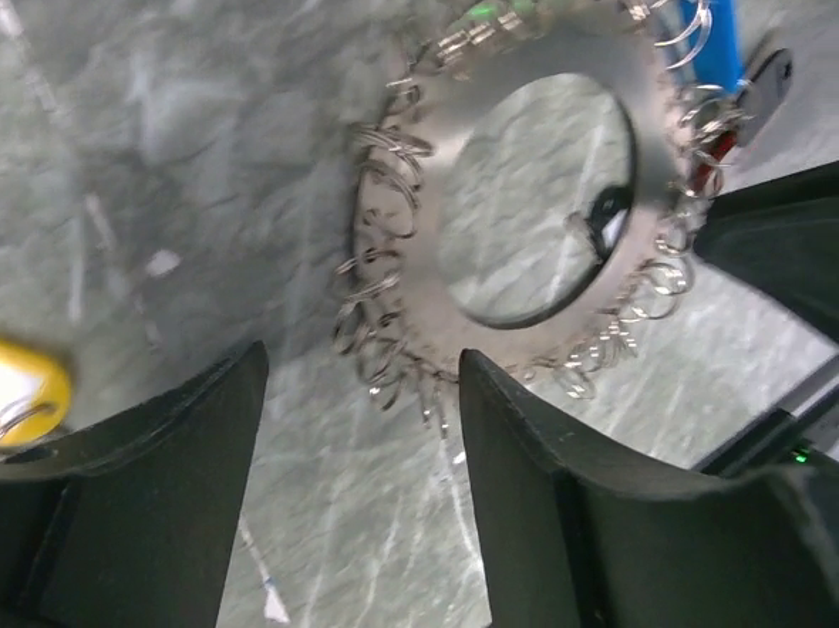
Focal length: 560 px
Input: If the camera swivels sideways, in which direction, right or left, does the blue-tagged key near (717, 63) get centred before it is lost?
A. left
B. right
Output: B
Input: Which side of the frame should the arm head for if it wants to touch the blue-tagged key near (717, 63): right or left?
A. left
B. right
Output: B
